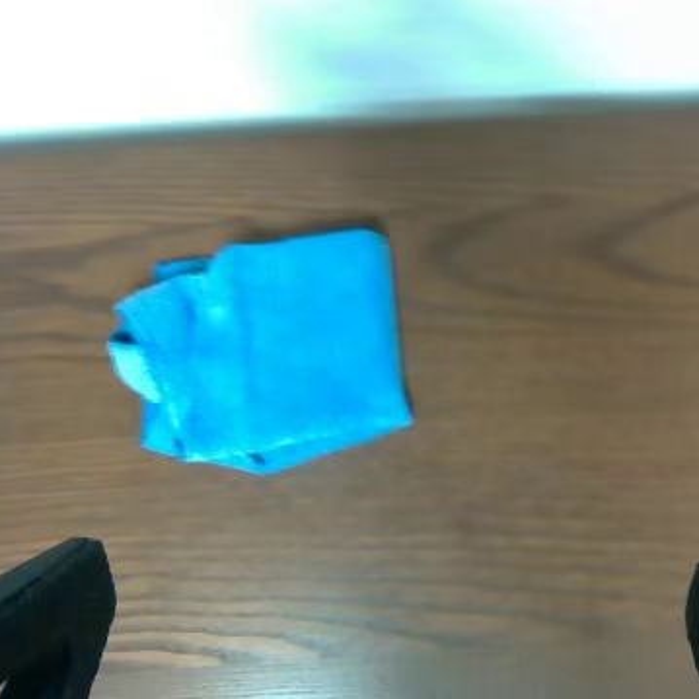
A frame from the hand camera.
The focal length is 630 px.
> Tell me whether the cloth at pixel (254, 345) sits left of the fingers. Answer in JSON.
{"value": true}
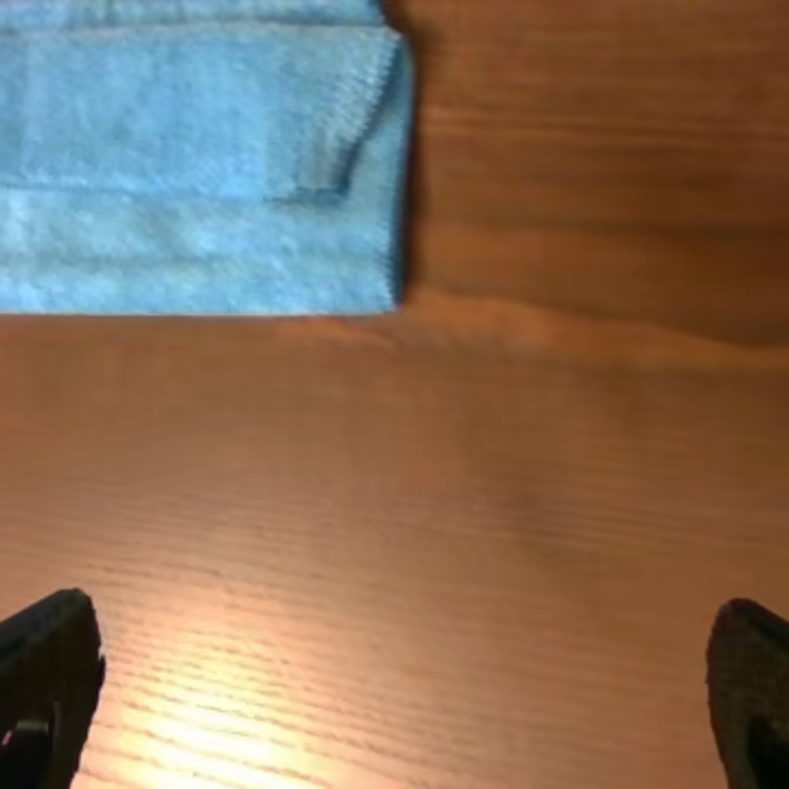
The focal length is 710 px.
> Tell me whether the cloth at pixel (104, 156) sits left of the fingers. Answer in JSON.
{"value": true}
